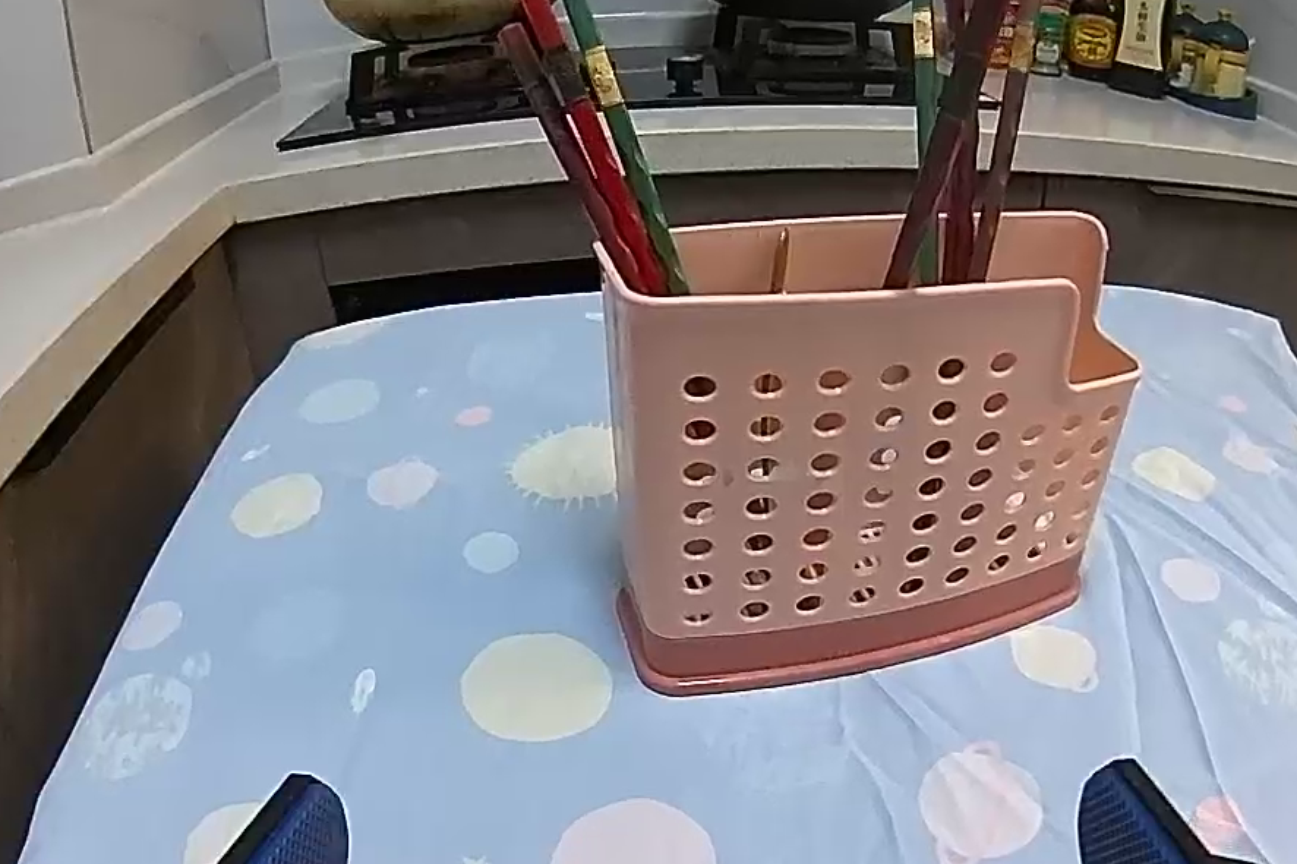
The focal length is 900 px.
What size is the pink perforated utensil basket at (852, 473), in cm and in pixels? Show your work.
Real size ≈ 15.9 cm
Opposite edges: (866, 216), (886, 664)
Apparent size = sqrt((886 - 866)^2 + (664 - 216)^2) = 448 px
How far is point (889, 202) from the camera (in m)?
0.81
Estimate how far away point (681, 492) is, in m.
0.27
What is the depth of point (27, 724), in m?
0.41
